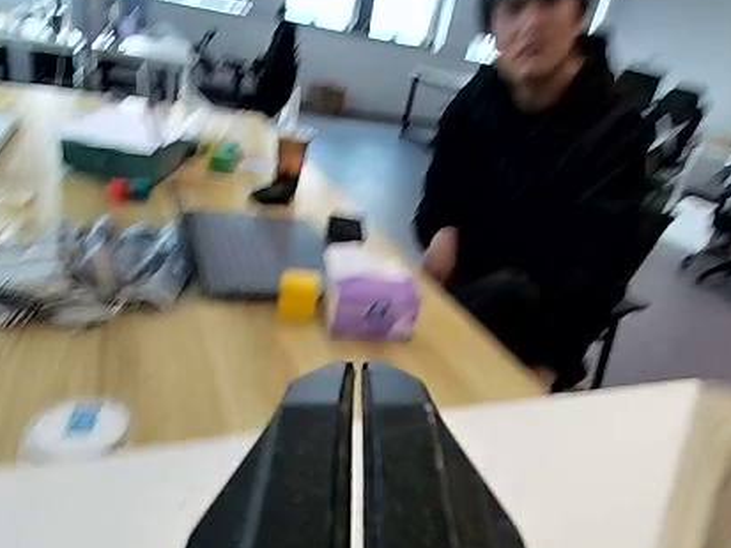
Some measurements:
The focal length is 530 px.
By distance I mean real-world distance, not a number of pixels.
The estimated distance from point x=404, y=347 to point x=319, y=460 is sixty-six centimetres.
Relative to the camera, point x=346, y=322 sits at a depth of sixty-nine centimetres.
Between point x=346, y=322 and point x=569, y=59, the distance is seventy-two centimetres.
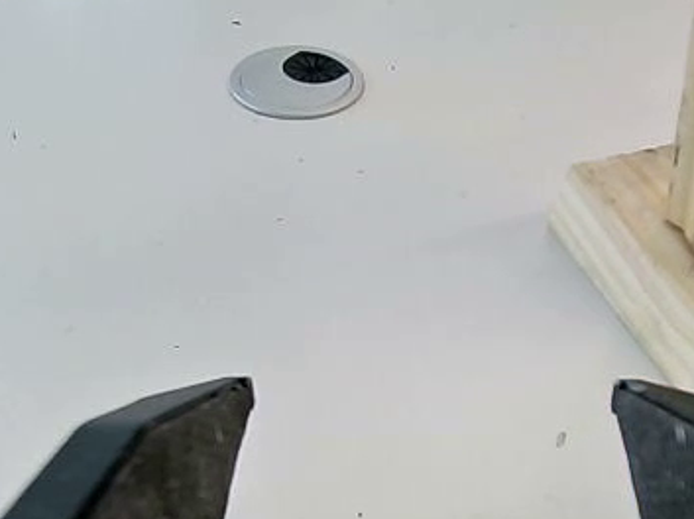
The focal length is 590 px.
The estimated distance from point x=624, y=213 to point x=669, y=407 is twelve centimetres.
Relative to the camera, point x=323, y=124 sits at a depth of twenty-seven centimetres.
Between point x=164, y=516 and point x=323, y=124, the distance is twenty-one centimetres.
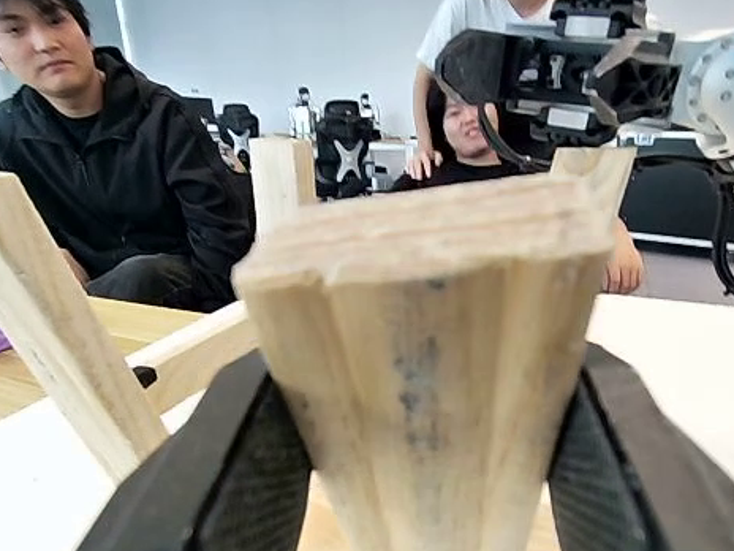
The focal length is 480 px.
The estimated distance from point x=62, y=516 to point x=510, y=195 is thirty-five centimetres.
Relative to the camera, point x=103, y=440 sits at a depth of twenty-one centimetres.
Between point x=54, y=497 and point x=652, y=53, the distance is forty-one centimetres.
